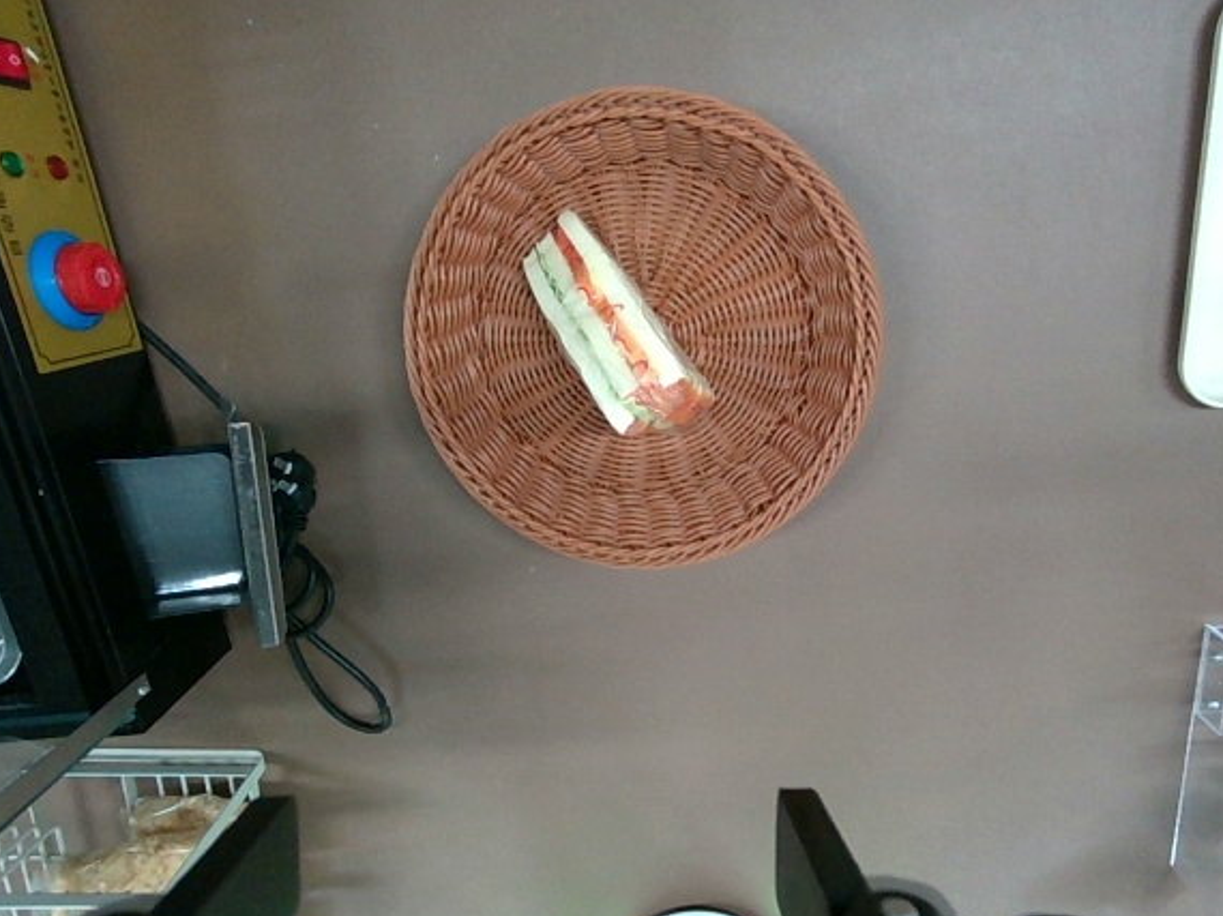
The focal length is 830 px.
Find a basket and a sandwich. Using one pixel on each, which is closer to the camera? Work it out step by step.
Basket: pixel (779, 440), depth: about 55.6 cm
Sandwich: pixel (614, 331), depth: about 46.1 cm
Depths: 46.1 < 55.6
Closer to the camera: sandwich
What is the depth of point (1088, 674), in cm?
63.1
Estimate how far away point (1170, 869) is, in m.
0.680
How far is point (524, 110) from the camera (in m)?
0.522
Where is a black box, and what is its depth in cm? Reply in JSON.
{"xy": [181, 530], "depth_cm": 54.0}
